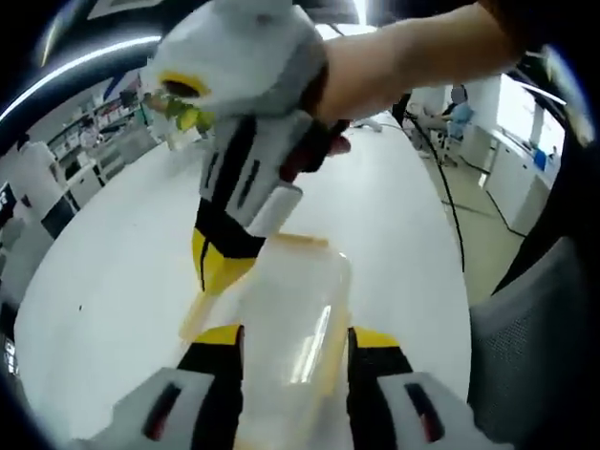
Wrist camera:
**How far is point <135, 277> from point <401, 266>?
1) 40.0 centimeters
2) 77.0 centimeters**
1) 40.0 centimeters

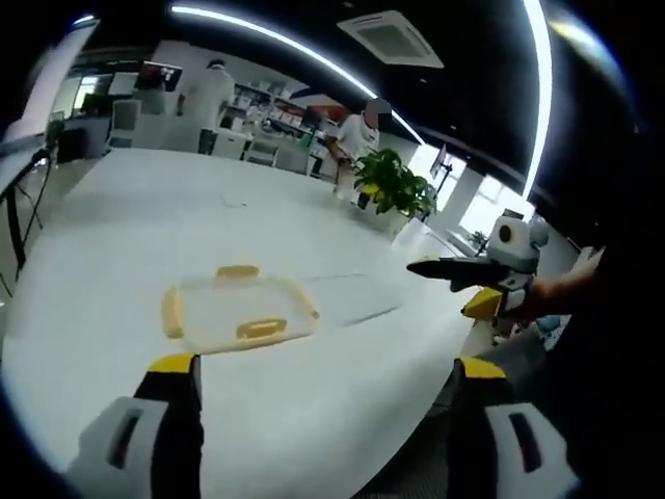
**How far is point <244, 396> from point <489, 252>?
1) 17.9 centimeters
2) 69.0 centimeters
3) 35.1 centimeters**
3) 35.1 centimeters

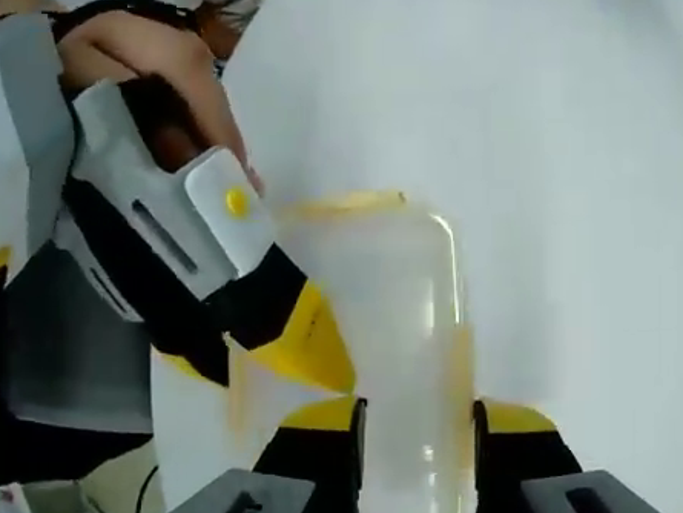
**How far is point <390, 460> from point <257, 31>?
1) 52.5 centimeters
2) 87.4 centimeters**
1) 52.5 centimeters

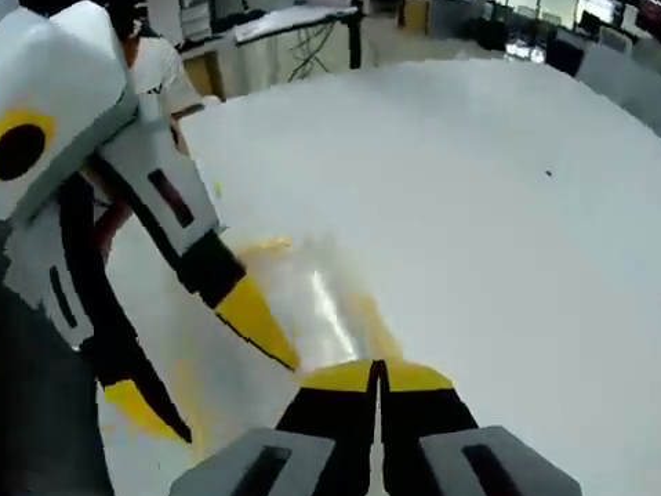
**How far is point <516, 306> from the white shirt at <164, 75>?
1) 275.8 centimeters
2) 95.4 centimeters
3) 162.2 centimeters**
2) 95.4 centimeters

